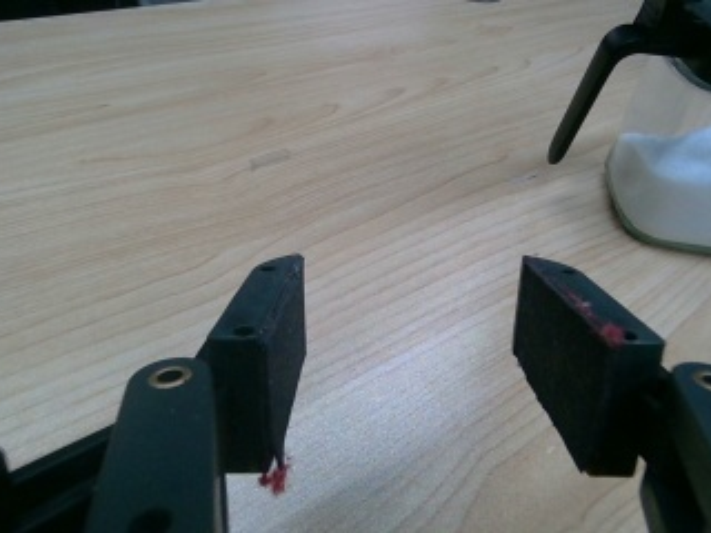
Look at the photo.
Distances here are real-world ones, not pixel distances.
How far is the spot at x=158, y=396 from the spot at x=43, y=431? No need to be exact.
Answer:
10 cm
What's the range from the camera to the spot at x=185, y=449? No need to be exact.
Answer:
5 cm
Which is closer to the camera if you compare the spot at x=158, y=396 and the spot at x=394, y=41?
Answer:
the spot at x=158, y=396
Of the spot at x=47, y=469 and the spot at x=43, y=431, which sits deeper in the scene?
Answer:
the spot at x=43, y=431
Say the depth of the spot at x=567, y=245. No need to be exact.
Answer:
20 cm
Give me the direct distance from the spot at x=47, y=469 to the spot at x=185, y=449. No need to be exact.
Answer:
2 cm
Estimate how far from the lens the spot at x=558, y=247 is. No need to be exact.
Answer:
20 cm
